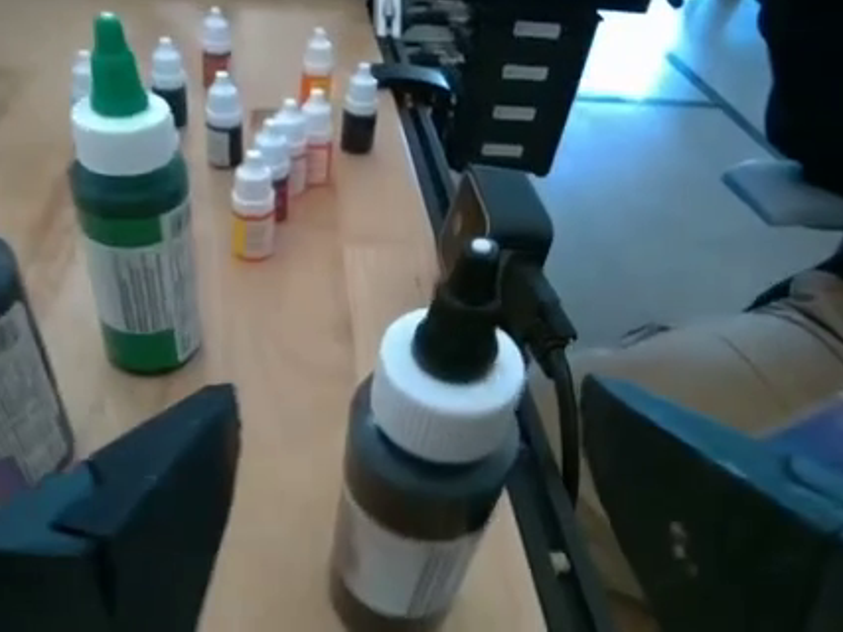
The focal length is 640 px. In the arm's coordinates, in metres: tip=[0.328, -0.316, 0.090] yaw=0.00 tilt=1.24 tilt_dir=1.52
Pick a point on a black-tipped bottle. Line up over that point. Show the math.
Black-tipped bottle: pixel (431, 437)
Where the gripper would land: (392, 439)
Offset right in the image ~ 0.006 m
Offset up in the image ~ -0.001 m
Image right, in the arm's axes = (cos(yaw), sin(yaw)) = (cos(0.00), sin(0.00)) = (1.000, 0.000)
Image up, in the arm's axes = (-sin(yaw), cos(yaw)) = (0.000, 1.000)
Move = offset right * image right + offset up * image up = 0.006 * (1.000, 0.000) + (-0.001) * (0.000, 1.000) = (0.006, -0.001) m
Target = tip + move = (0.328, -0.316) + (0.006, -0.001) = (0.334, -0.317) m
Length of the move = sqrt(0.006**2 + (-0.001)**2) = 0.006 m
Already lined up (within 0.02 m)? 0.006 < 0.02, so yes
